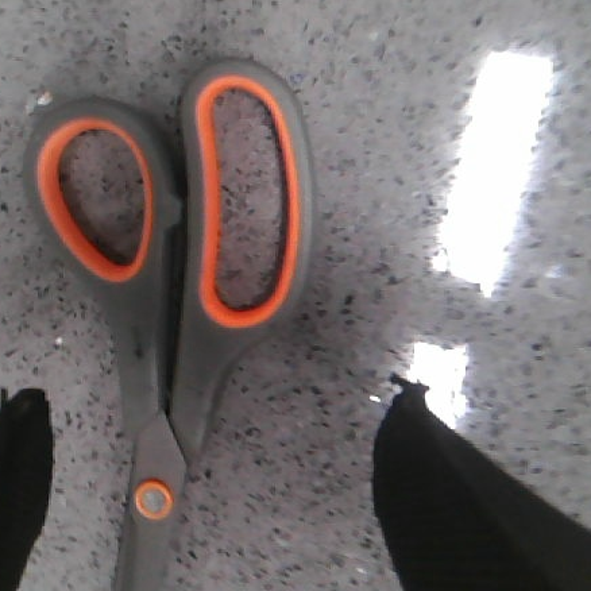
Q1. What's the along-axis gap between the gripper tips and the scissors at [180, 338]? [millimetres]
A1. 64 millimetres

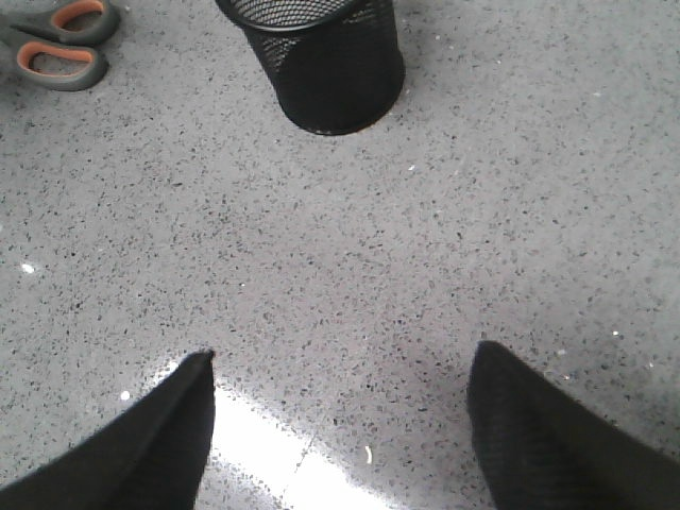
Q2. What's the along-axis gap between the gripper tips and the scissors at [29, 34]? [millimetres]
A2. 323 millimetres

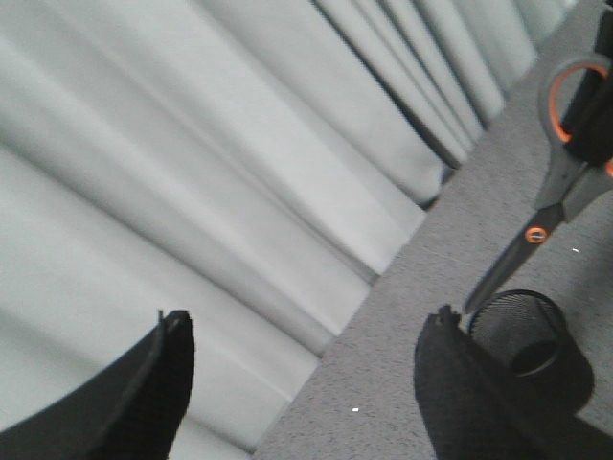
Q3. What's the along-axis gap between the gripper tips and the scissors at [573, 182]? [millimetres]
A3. 168 millimetres

